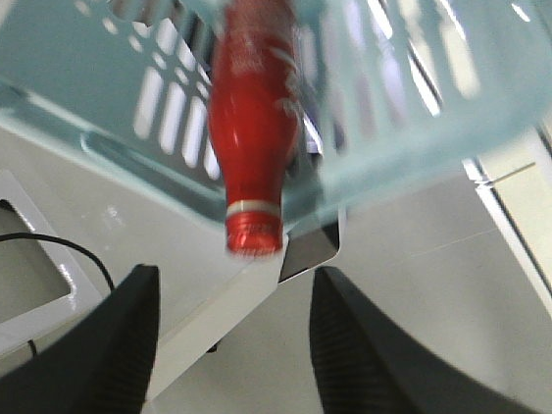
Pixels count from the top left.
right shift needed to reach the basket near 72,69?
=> No.
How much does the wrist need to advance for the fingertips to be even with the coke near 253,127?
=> Around 14.2 centimeters.
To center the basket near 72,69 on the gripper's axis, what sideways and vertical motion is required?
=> Left 8.7 centimeters, then up 3.4 centimeters.
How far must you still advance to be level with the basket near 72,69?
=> Around 16.2 centimeters.
